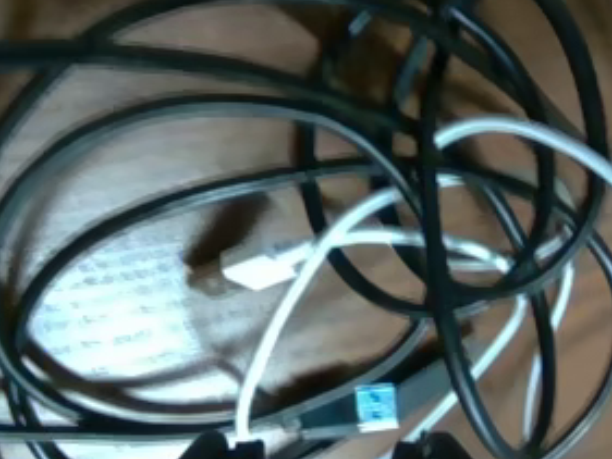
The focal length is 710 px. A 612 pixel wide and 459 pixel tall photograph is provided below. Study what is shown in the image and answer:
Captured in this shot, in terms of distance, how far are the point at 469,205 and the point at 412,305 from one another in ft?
0.12

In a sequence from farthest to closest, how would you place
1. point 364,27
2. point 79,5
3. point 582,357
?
1. point 582,357
2. point 364,27
3. point 79,5

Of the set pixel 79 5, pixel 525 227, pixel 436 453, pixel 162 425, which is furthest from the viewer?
pixel 525 227

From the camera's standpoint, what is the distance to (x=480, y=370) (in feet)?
0.77

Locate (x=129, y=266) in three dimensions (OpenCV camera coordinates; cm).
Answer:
(-4.4, 0.9, 18.0)

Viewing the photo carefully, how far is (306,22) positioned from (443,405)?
0.444 ft

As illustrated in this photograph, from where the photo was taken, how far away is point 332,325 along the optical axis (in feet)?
0.69

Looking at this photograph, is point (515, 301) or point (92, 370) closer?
point (92, 370)

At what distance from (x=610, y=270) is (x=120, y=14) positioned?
17.2cm

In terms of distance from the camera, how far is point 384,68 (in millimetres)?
185

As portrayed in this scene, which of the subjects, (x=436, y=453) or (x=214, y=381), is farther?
(x=214, y=381)

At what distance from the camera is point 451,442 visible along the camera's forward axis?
88 mm

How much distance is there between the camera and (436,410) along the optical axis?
0.778 feet

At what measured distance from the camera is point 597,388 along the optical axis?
262 millimetres

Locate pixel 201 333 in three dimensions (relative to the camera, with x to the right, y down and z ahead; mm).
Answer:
(-28, 29, 195)

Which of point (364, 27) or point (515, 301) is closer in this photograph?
point (364, 27)

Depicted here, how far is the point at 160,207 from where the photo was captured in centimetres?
17.6

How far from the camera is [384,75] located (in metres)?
0.18

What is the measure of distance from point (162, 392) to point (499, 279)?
102mm

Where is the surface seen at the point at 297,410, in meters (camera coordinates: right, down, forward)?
(-0.002, 0.053, 0.210)

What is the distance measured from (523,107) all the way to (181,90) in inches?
3.51

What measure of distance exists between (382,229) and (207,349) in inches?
2.31

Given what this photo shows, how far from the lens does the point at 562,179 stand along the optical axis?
8.67 inches
